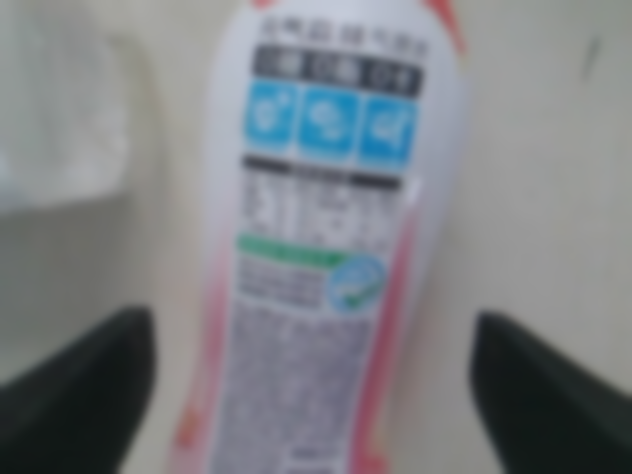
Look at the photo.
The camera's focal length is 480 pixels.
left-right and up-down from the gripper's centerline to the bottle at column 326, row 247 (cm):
0.1 right, then 2.9 up
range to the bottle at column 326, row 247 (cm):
10.4
